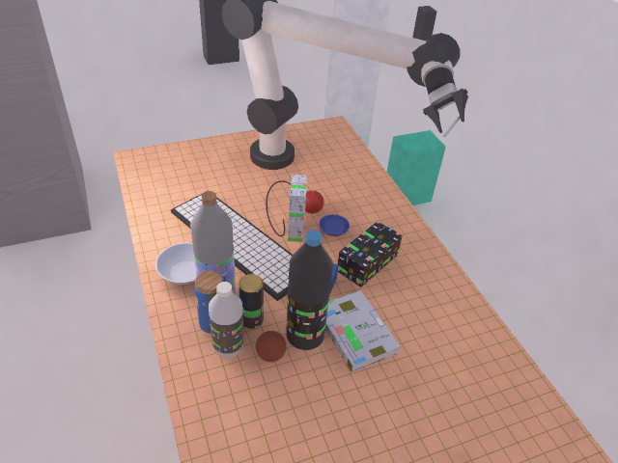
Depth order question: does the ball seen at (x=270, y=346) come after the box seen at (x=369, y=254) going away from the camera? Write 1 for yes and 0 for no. 0
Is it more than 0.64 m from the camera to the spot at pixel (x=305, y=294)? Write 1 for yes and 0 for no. 1
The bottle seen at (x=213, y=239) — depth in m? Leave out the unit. 1.16
